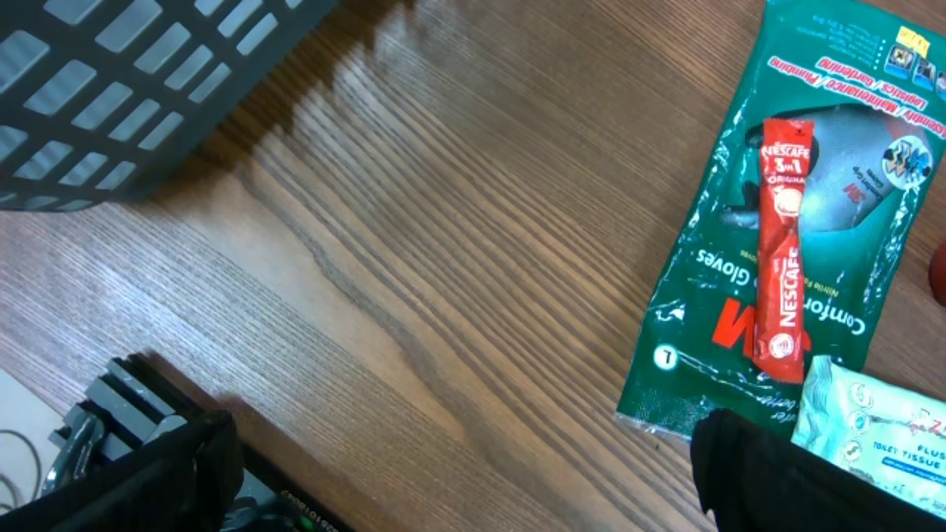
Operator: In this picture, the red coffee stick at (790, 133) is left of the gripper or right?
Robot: Right.
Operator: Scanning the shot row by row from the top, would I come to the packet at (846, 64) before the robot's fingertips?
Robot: Yes.
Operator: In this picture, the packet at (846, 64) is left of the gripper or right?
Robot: Right.
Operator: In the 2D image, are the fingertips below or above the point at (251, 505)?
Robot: Above.
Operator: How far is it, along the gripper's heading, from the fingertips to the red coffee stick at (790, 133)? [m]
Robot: 0.221 metres.
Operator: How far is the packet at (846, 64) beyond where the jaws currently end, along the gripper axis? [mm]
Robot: 244 millimetres.
